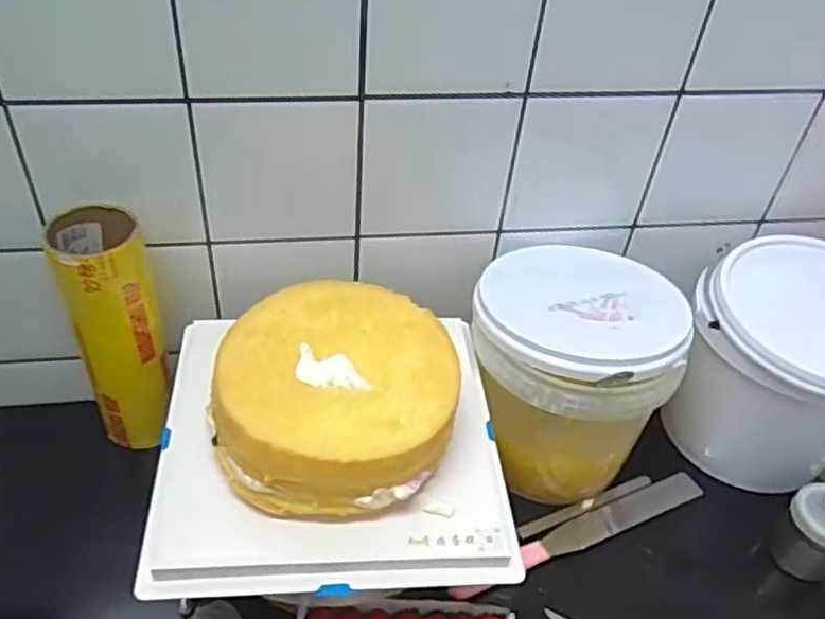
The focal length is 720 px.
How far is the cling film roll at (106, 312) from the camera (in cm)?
71.6
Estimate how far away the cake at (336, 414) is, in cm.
59.2
